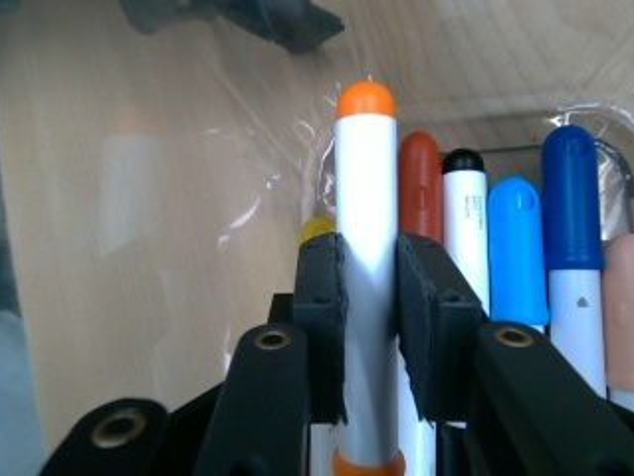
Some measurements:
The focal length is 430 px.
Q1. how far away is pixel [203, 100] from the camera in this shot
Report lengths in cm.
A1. 18.3 centimetres

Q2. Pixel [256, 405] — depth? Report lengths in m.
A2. 0.056 metres

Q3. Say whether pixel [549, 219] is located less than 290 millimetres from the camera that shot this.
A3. yes

